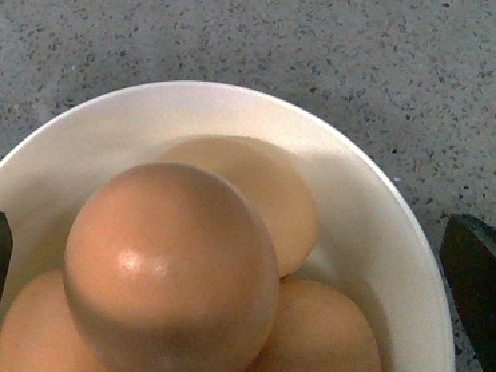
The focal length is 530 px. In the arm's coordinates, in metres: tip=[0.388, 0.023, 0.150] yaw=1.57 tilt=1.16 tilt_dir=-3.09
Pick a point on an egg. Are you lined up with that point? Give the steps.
Egg: pixel (173, 265)
Going straight down, the gripper lands at: (213, 227)
Error right in the picture ≈ -0.007 m
Error up in the picture ≈ -0.010 m
Picture right, in the arm's axes = (cos(yaw), sin(yaw)) = (cos(1.57), sin(1.57)) = (0.001, 1.000)
Picture up, in the arm's axes = (-sin(yaw), cos(yaw)) = (-1.000, 0.001)
Move = error right · picture right + error up · picture up = -0.007 · (0.001, 1.000) + (-0.010) · (-1.000, 0.001) = (0.010, -0.007) m
Target = tip + move = (0.388, 0.023) + (0.010, -0.007) = (0.398, 0.016) m
Length of the move = √(0.010² + (-0.007)²) = 0.012 m
Lined up (within 0.02 m)? 0.012 < 0.02, so yes
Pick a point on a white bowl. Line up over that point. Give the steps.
White bowl: pixel (372, 252)
Going straight down, the gripper lands at: (213, 227)
Error right in the picture ≈ 0.040 m
Error up in the picture ≈ 0.010 m, after correcting for the viewing angle (in raw pixels, the point is below the landing spot)
Picture right, in the arm's axes = (cos(yaw), sin(yaw)) = (cos(1.57), sin(1.57)) = (0.001, 1.000)
Picture up, in the arm's axes = (-sin(yaw), cos(yaw)) = (-1.000, 0.001)
Move = error right · picture right + error up · picture up = 0.040 · (0.001, 1.000) + 0.010 · (-1.000, 0.001) = (-0.010, 0.040) m
Target = tip + move = (0.388, 0.023) + (-0.010, 0.040) = (0.378, 0.063) m
Length of the move = √((-0.010)² + 0.040²) = 0.041 m
Lined up before moving (within 0.02 m)? 0.041 ≥ 0.02, so no
